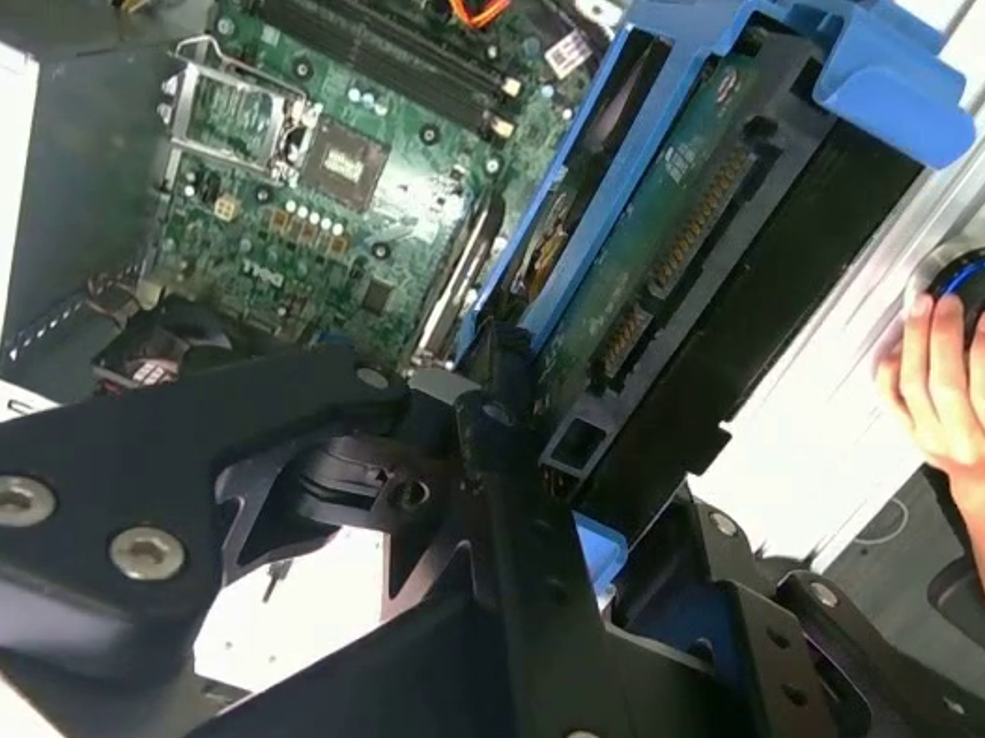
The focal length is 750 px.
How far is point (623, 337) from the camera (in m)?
0.107
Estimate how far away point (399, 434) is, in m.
0.112
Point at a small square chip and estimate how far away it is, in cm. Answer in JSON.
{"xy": [342, 169], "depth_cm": 42.2}
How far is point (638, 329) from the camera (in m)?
0.105
